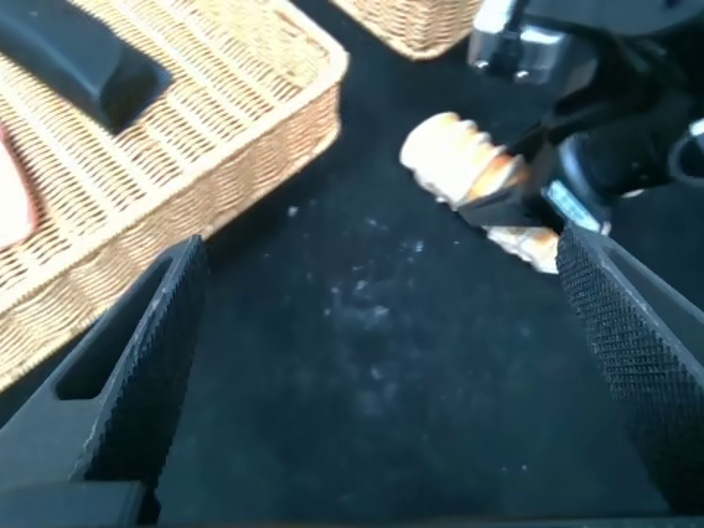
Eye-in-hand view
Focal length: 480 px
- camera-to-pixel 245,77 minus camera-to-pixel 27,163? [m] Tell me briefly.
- Compared with pixel 27,163, pixel 245,77 is farther from the lens by 0.05 m.
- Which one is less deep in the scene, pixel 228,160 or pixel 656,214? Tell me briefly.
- In the depth comparison of pixel 228,160 and pixel 656,214, the closer one is pixel 228,160.
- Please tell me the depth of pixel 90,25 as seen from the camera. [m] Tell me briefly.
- The depth of pixel 90,25 is 0.34 m.
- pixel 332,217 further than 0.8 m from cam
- no
